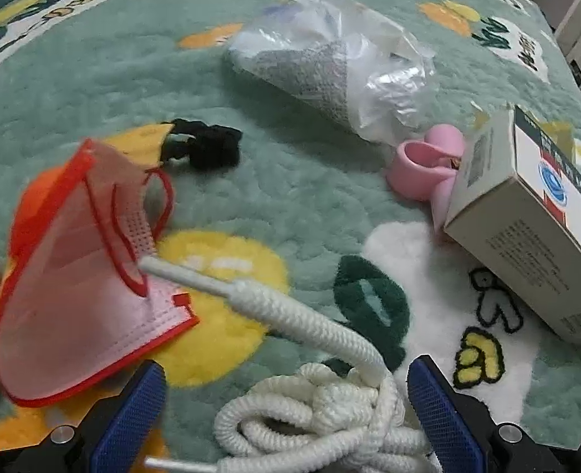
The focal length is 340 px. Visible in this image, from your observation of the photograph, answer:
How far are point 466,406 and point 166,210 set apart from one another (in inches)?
5.22

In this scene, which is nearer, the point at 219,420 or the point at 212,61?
the point at 219,420

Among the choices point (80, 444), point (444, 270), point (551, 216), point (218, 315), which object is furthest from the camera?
point (444, 270)

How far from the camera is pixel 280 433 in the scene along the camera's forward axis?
9.6 centimetres

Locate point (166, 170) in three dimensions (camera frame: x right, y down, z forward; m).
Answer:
(-0.062, -0.034, 0.161)

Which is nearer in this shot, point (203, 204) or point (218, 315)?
point (218, 315)

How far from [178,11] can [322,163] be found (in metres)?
0.252

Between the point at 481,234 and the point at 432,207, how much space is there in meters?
0.044

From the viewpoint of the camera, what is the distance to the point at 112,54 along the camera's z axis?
0.734 feet

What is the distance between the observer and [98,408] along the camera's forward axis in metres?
0.076

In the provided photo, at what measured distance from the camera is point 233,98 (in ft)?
0.664

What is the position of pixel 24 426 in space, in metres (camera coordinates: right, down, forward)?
(-0.112, 0.075, 0.093)

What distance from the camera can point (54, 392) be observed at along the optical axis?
3.50 inches

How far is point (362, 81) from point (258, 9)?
216mm

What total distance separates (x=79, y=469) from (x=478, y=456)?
95 millimetres

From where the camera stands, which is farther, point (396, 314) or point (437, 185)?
point (437, 185)

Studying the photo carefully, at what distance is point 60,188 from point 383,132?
150 millimetres

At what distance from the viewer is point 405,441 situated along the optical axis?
0.087m

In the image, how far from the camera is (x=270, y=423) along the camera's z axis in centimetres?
10.0

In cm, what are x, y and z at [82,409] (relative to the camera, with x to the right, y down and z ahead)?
(-8.1, 6.5, 10.1)

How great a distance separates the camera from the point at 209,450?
10.2 centimetres

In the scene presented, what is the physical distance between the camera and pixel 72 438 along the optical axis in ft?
0.199

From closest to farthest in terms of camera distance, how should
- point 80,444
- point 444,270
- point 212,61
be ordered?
point 80,444, point 444,270, point 212,61
